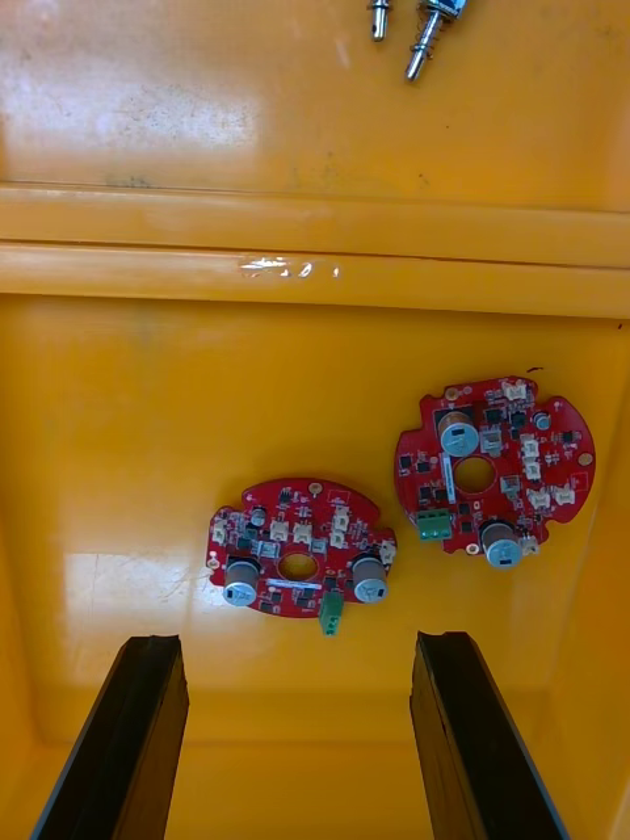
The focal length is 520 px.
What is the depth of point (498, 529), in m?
0.246
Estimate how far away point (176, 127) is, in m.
0.201
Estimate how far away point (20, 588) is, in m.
0.270
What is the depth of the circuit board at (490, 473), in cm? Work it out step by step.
Actual span ≈ 9.2 cm
Edges: (447, 551), (538, 388)
Span in pixels = √((538 − 447)² + (551 − 388)²) = 187 px
Distance = focal length × actual span ÷ span in pixels = 520 × 9.2 ÷ 187 = 25.6 cm
